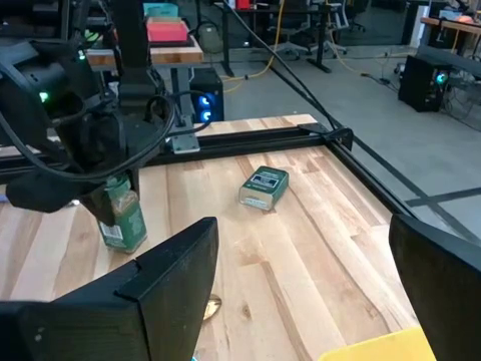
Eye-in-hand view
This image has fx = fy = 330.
- Which is the closer of the two, the green-lidded jar at (125,235) or the small green box at (264,189)?
[A] the small green box
[B] the green-lidded jar
- B
- teleop here, will the small green box at (264,189) fit between the pads at 100 mm open?
[A] Yes
[B] No
- A
